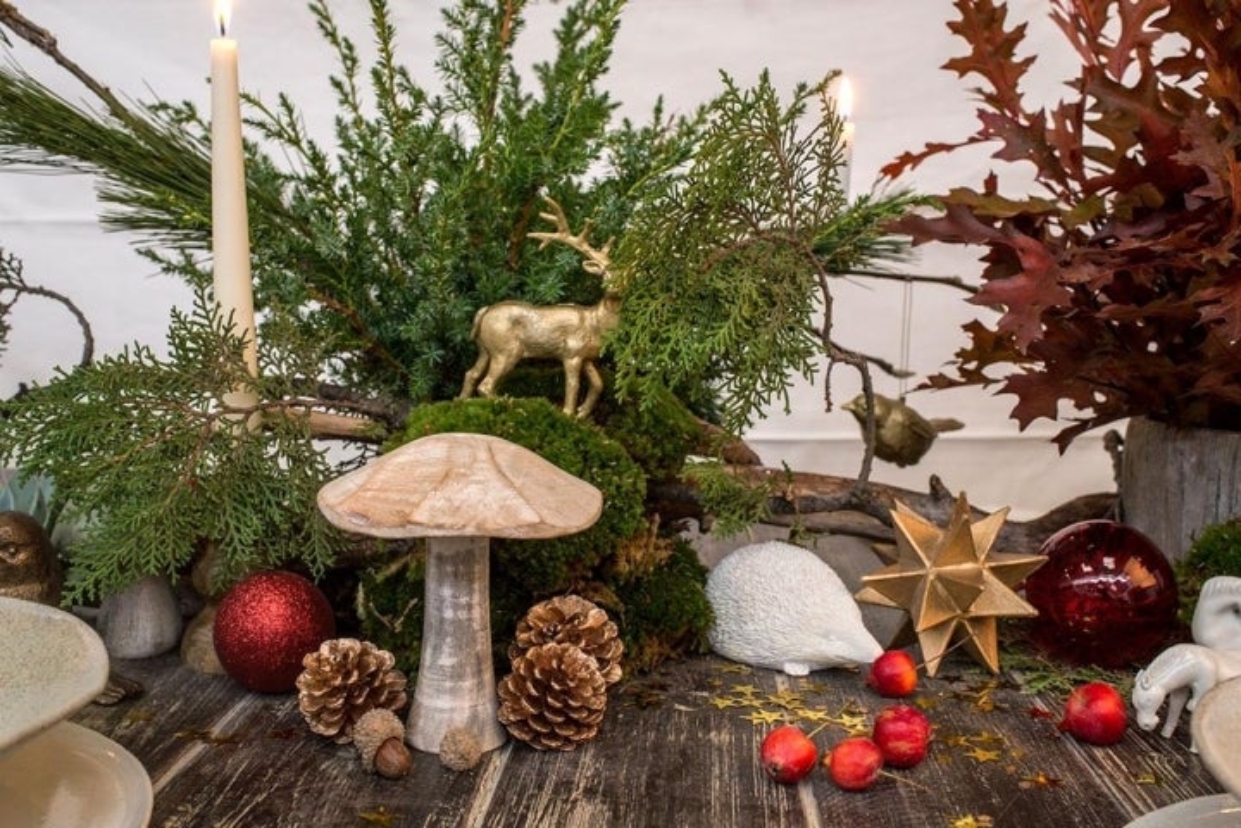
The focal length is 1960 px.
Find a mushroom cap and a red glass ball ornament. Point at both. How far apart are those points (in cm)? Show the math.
Mushroom cap: at (461, 492), depth ≈ 107.3 cm
Red glass ball ornament: at (1102, 595), depth ≈ 124.4 cm
Difference across the image ≈ 39.9 cm
Depth difference = 124.4 - 107.3 = 17.1 cm
Straight-line distance = √(difference across the image² + depth difference²) = √(39.9² + 17.1²) = 43.4 cm
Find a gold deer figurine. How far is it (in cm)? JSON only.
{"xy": [548, 326], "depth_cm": 124.8}
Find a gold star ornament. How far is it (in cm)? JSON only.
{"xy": [952, 583], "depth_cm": 122.7}
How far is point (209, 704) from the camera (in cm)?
120.3
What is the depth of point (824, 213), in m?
1.28
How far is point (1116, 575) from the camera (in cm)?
123.9
